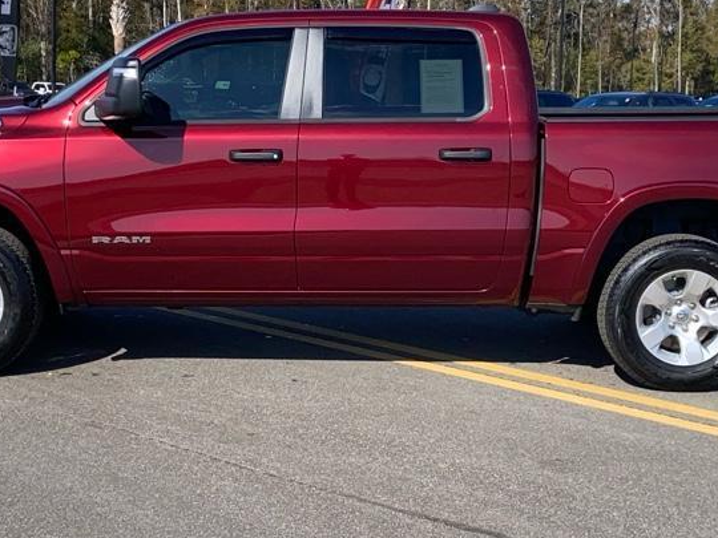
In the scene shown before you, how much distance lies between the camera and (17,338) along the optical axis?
21.1 feet

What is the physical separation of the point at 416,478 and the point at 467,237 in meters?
1.68

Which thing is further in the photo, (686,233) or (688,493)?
(686,233)

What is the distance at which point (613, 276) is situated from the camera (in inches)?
254

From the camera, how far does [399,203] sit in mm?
6273

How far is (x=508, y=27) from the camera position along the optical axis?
6.54m

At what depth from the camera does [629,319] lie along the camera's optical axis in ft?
21.1

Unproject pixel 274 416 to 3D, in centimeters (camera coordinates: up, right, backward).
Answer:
(-72, -41, -590)

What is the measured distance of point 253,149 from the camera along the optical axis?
6229mm

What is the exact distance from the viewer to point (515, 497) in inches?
190

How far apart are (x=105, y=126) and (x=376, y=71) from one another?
145 centimetres

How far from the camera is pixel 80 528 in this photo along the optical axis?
447 centimetres

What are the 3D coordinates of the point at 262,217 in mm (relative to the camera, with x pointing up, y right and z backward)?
(270, -502, -6271)

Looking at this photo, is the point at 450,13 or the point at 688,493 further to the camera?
the point at 450,13

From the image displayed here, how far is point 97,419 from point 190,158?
1419 millimetres

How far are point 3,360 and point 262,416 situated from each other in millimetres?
1569

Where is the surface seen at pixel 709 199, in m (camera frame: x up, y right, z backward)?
(0.37, 1.88, -6.43)

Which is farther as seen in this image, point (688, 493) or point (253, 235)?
point (253, 235)

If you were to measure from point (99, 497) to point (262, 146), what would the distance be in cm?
218

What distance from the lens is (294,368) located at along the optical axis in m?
6.84

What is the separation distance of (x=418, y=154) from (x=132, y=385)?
195 cm
